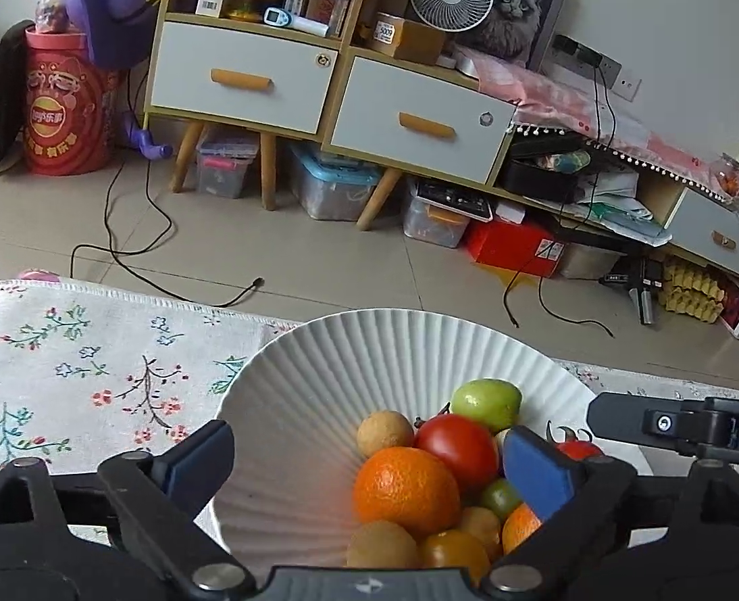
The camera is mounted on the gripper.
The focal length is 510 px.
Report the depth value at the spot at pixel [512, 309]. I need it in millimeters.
Around 1063 mm

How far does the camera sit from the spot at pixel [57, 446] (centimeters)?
Around 18.7 cm

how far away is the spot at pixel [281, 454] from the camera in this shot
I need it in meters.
Around 0.192 m

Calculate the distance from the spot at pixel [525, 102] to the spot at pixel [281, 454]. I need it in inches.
Around 38.5 in

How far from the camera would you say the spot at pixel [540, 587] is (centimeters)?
Around 5.6 cm

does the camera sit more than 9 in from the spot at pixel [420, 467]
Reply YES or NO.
NO

